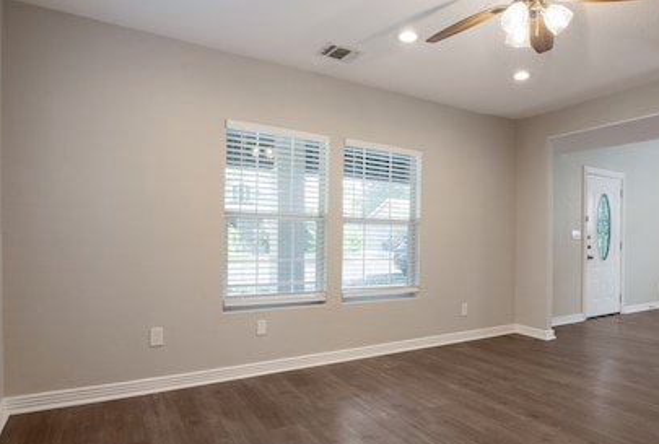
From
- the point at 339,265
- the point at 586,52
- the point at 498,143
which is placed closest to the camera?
the point at 586,52

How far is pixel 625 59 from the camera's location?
3192 mm

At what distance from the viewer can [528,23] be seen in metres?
2.12

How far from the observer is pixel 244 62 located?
3709 mm

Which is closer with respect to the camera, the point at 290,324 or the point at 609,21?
the point at 609,21

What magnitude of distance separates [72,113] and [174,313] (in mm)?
1555

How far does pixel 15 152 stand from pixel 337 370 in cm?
280

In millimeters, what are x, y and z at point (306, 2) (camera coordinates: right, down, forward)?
(-117, -1382, 2775)

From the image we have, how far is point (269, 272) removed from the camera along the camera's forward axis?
3.78 metres

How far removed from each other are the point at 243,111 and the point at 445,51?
1.71 meters

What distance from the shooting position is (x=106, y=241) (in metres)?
3.26

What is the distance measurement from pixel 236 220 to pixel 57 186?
3.89 feet

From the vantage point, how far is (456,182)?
472 cm

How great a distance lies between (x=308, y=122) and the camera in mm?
3928

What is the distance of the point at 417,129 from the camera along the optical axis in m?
4.49

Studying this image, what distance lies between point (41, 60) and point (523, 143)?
474 cm

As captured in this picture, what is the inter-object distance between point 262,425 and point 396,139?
291 cm

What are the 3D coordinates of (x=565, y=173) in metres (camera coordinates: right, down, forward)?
(3.37, -0.69, 5.65)

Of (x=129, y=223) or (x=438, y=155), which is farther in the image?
(x=438, y=155)

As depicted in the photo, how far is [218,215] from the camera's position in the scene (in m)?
3.58

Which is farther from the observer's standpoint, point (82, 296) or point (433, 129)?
point (433, 129)

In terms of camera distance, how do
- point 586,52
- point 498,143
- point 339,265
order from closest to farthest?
point 586,52 → point 339,265 → point 498,143

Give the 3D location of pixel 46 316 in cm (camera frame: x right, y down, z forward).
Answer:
(-182, 63, 309)
